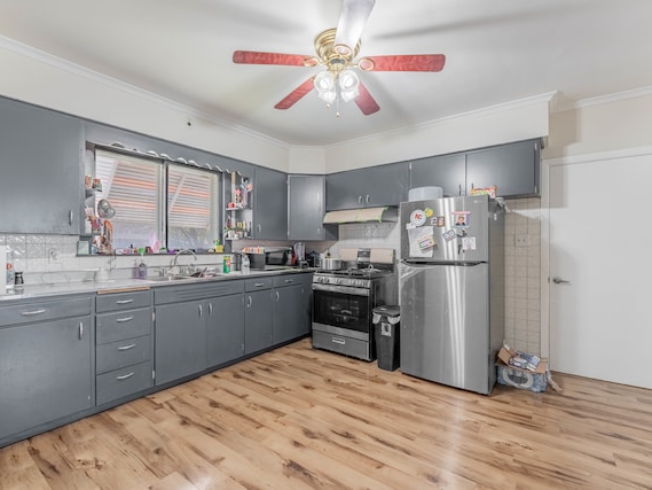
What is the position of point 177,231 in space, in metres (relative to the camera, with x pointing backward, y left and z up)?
(-3.63, 1.68, 0.16)

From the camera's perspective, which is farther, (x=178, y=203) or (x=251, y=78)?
(x=178, y=203)

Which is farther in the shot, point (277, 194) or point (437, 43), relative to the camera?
point (277, 194)

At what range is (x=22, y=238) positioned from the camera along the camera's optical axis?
8.17ft

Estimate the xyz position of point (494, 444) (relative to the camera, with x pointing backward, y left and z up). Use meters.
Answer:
(-2.08, -1.09, -1.29)

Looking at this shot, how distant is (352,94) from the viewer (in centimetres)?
204

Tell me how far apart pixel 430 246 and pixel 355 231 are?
1713mm

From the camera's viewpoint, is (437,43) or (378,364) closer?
(437,43)

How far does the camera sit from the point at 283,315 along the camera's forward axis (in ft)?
13.0

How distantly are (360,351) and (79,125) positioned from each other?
11.0ft

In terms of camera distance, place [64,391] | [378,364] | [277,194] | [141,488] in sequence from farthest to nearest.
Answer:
1. [277,194]
2. [378,364]
3. [64,391]
4. [141,488]

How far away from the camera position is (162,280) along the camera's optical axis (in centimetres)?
305

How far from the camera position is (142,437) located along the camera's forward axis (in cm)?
214

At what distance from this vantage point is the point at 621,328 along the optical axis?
2979 mm

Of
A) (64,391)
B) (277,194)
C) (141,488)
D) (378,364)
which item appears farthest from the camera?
(277,194)

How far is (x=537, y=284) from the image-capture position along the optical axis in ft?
10.8

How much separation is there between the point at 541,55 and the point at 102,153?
3.82 meters

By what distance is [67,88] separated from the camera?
8.43 ft

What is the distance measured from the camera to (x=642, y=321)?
9.51 ft

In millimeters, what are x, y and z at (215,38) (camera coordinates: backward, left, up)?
(-2261, 774, 1454)

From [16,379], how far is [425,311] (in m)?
3.09

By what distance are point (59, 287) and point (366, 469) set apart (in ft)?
8.24

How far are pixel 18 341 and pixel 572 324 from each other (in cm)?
455
